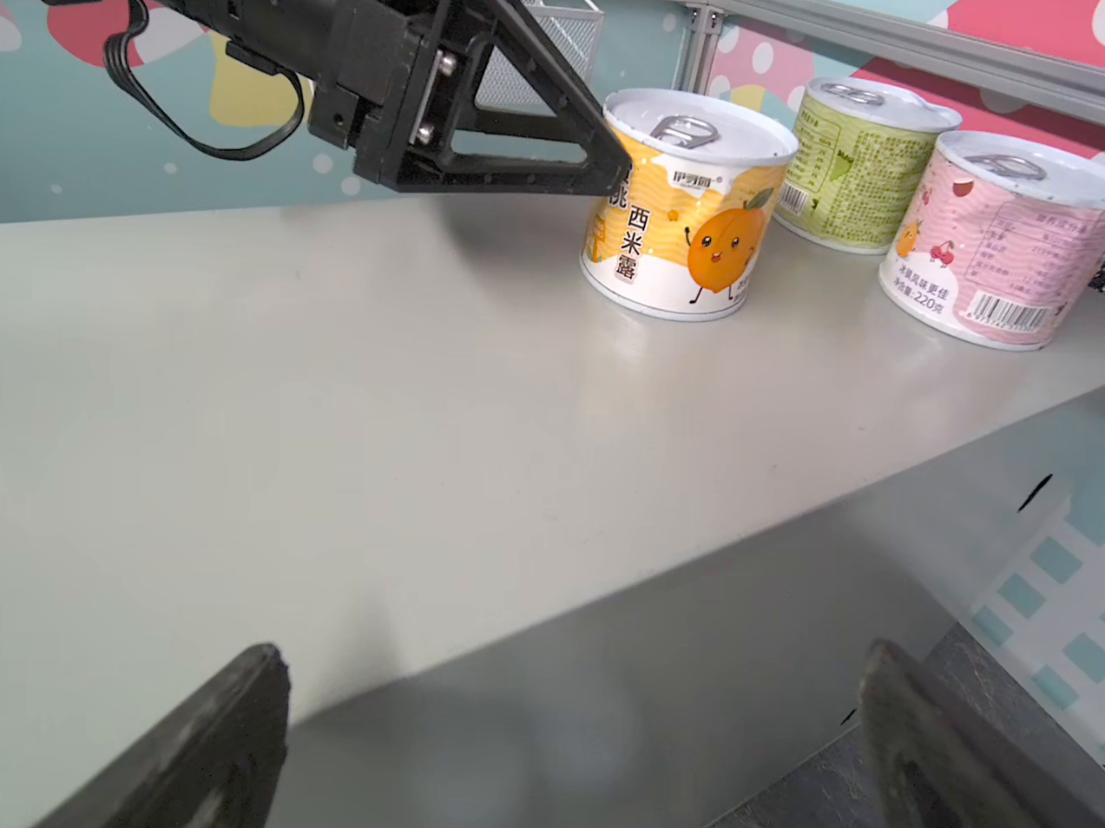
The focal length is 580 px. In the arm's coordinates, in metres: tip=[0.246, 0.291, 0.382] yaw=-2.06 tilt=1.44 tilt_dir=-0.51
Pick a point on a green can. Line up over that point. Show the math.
Green can: pixel (866, 127)
Spot straight below the gripper: (545, 757)
Gap right in the picture ≈ 0.136 m
Gap up in the picture ≈ 0.228 m
Picture right, in the arm's axes = (cos(yaw), sin(yaw)) = (cos(-2.06), sin(-2.06)) = (-0.470, -0.883)
Picture up, in the arm's axes = (-sin(yaw), cos(yaw)) = (0.883, -0.470)
Move = gap right · picture right + gap up · picture up = 0.136 · (-0.470, -0.883) + 0.228 · (0.883, -0.470) = (0.137, -0.227) m
Target = tip + move = (0.246, 0.291) + (0.137, -0.227) = (0.383, 0.064) m
Distance to move = √(0.137² + (-0.227)²) = 0.265 m
Lined up before the move (within 0.02 m)? 0.265 ≥ 0.02, so no
